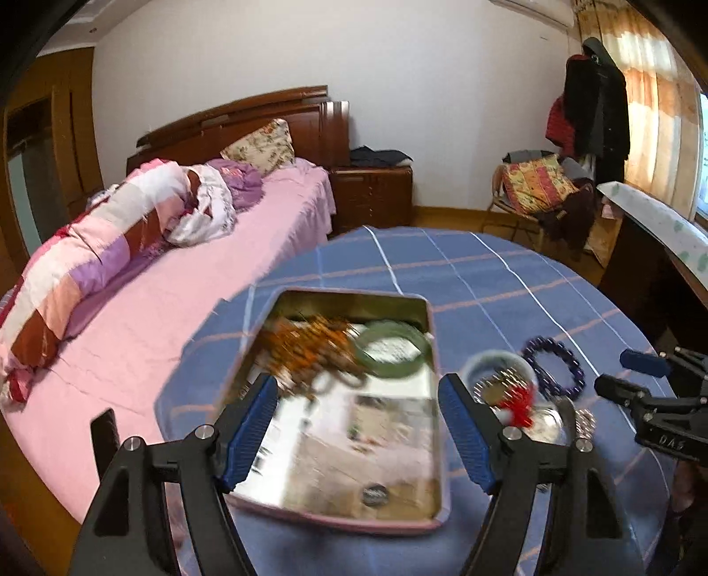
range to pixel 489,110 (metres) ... 1.530
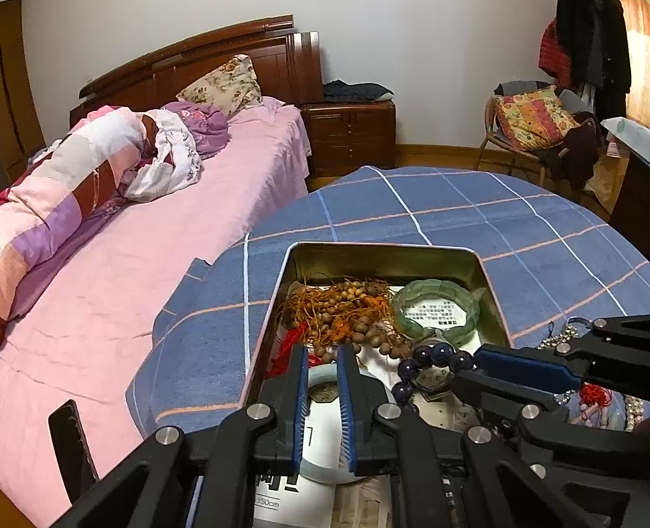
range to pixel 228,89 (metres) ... 1.383
